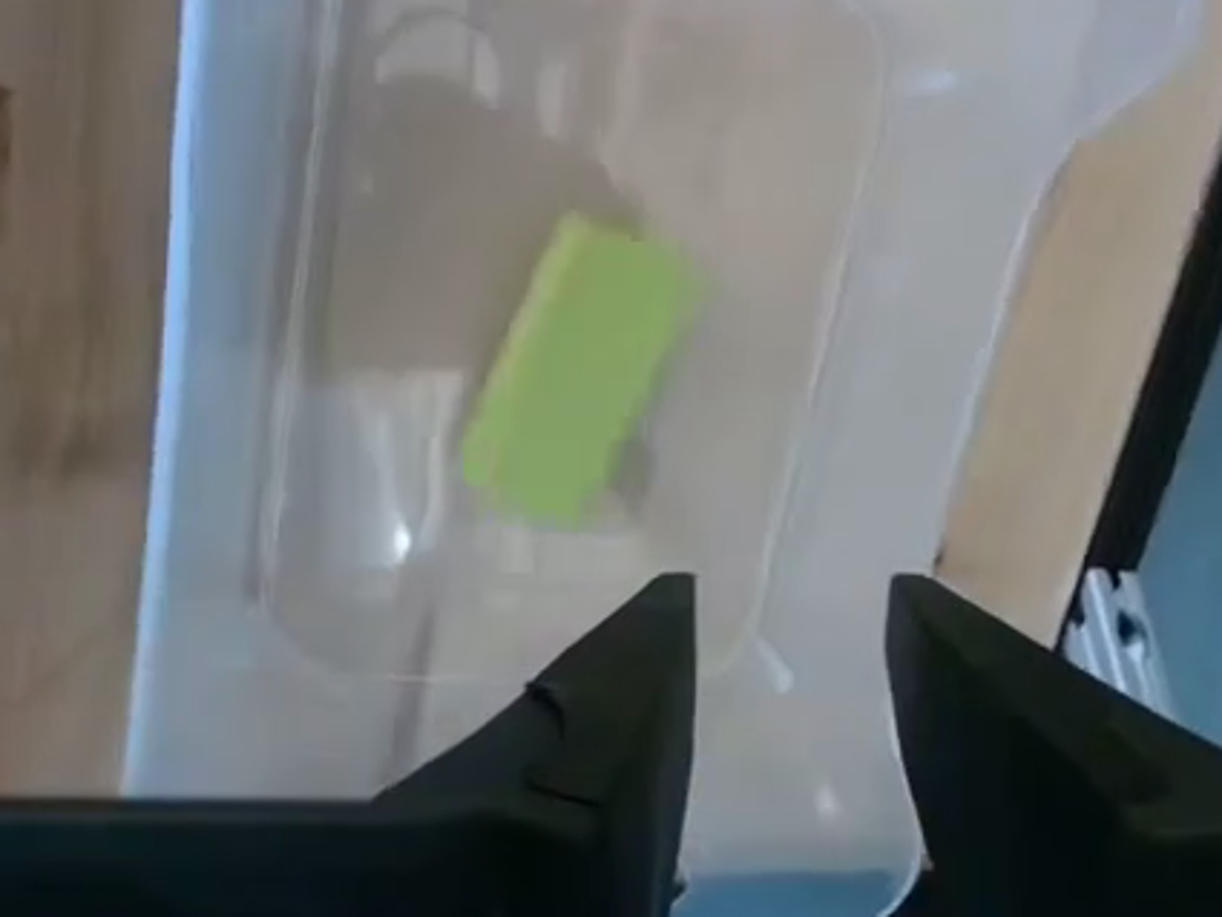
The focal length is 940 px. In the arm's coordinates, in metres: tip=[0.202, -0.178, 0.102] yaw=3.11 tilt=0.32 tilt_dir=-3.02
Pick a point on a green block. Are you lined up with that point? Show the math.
Green block: at (576, 366)
Spot straight below the gripper: (611, 404)
Offset right in the picture ≈ -0.008 m
Offset up in the picture ≈ 0.009 m
Picture right, in the arm's axes = (cos(yaw), sin(yaw)) = (cos(3.11), sin(3.11)) = (-1.000, 0.032)
Picture up, in the arm's axes = (-sin(yaw), cos(yaw)) = (-0.032, -1.000)
Move = offset right × picture right + offset up × picture up = -0.008 × (-1.000, 0.032) + 0.009 × (-0.032, -1.000) = (0.008, -0.009) m
Goal = tip + move = (0.202, -0.178) + (0.008, -0.009) = (0.210, -0.187) m
Length of the move = √(0.008² + (-0.009)²) = 0.012 m
Lined up (within 0.02 m)? 0.012 < 0.02, so yes
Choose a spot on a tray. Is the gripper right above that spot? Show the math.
Tray: at (231, 366)
Spot straight below the gripper: (611, 404)
Offset right in the picture ≈ -0.077 m
Offset up in the picture ≈ 0.014 m
Picture right, in the arm's axes = (cos(yaw), sin(yaw)) = (cos(3.11), sin(3.11)) = (-1.000, 0.032)
Picture up, in the arm's axes = (-sin(yaw), cos(yaw)) = (-0.032, -1.000)
Move = offset right × picture right + offset up × picture up = -0.077 × (-1.000, 0.032) + 0.014 × (-0.032, -1.000) = (0.077, -0.016) m
Goal = tip + move = (0.202, -0.178) + (0.077, -0.016) = (0.279, -0.194) m
Length of the move = √(0.077² + (-0.016)²) = 0.079 m
Lined up (within 0.02 m)? 0.079 ≥ 0.02, so no
